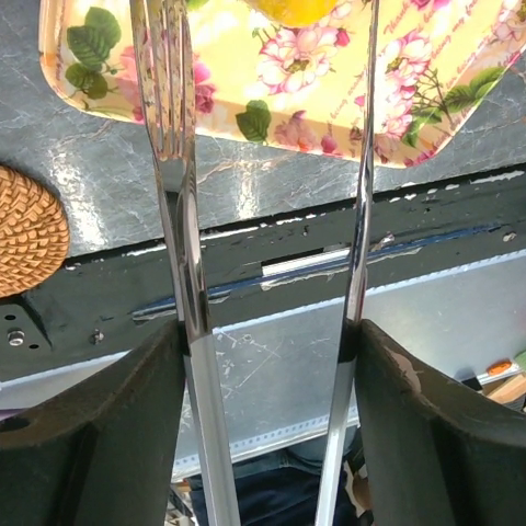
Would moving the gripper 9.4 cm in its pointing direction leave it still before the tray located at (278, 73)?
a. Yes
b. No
a
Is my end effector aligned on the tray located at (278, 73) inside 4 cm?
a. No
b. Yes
b
